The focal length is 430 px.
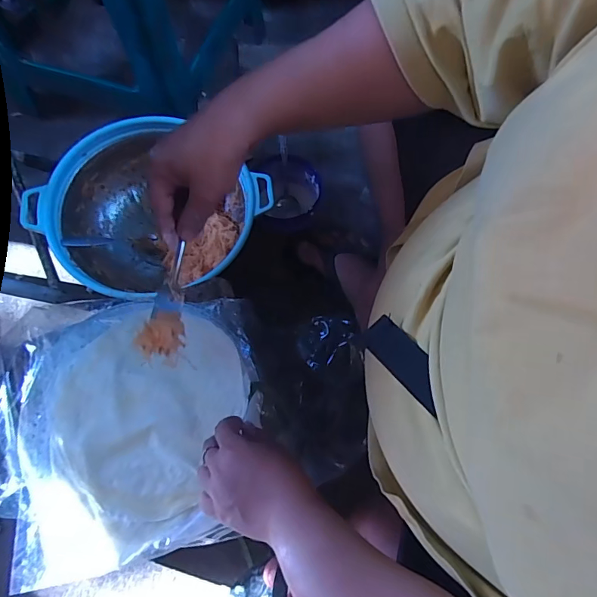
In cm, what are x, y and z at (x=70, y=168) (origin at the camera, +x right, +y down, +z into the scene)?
(-31.0, -17.7, 58.3)

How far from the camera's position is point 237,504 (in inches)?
13.36

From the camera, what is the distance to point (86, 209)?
2.023 ft

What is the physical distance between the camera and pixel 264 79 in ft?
0.949

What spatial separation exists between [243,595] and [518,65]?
0.580 metres

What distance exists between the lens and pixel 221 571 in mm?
522

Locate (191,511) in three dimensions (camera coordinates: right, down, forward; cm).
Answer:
(-10.2, 20.4, 41.0)

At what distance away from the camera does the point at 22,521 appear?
40.1 centimetres

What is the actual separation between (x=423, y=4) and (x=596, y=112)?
17.9cm

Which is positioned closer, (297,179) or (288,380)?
(288,380)

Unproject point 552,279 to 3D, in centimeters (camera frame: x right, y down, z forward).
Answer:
(9.4, -0.7, 15.8)

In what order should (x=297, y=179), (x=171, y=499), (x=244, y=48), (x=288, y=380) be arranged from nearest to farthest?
(x=171, y=499), (x=288, y=380), (x=297, y=179), (x=244, y=48)

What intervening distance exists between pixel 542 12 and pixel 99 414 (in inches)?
18.62

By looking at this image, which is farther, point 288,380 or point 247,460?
point 288,380

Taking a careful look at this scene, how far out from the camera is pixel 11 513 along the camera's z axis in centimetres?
40.8

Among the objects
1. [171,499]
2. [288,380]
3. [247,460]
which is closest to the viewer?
[247,460]

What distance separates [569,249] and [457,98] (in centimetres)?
20.6

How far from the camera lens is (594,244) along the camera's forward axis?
0.490ft

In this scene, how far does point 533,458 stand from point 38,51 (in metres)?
1.014

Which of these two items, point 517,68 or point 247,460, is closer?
point 517,68

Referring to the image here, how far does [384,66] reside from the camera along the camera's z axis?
0.296 meters

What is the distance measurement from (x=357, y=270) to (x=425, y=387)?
13.57 inches

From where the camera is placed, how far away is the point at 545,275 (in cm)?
15.9
